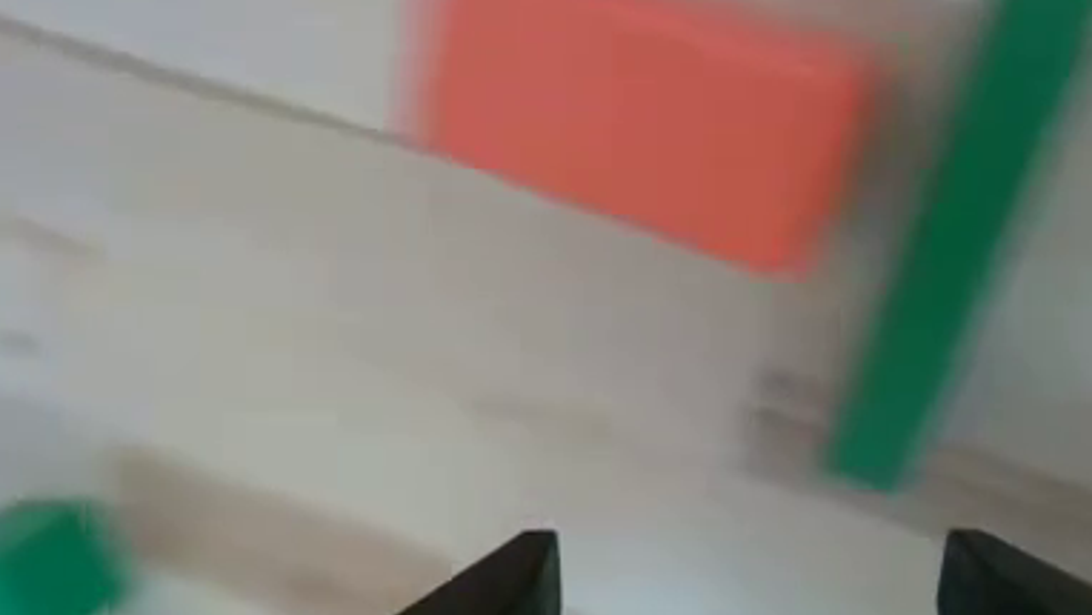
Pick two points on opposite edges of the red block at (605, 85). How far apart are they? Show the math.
True size ≈ 6.2 cm
Edges: (416, 20), (853, 172)
Size in pixels = √((853 - 416)² + (172 - 20)²) = 463 px
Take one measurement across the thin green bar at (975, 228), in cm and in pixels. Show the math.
True size ≈ 1.2 cm
Edges: (919, 207), (1007, 241)
Size in pixels = √((1007 - 919)² + (241 - 207)²) = 94 px
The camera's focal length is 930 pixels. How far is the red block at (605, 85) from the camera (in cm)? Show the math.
Distance from the camera = focal length · true size / size in pixels = 930 · 6.2 / 463 = 12.5 cm
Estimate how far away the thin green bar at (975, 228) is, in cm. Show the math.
Distance from the camera = focal length · true size / size in pixels = 930 · 1.2 / 94 = 11.9 cm
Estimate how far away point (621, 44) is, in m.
0.117
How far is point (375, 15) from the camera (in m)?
0.156
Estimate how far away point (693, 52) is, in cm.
11.5
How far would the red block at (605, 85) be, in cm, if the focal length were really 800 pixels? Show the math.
Distance from the camera = focal length · true size / size in pixels = 800 · 6.2 / 463 = 10.7 cm
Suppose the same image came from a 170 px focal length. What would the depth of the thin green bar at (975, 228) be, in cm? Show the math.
Distance from the camera = focal length · true size / size in pixels = 170 · 1.2 / 94 = 2.2 cm
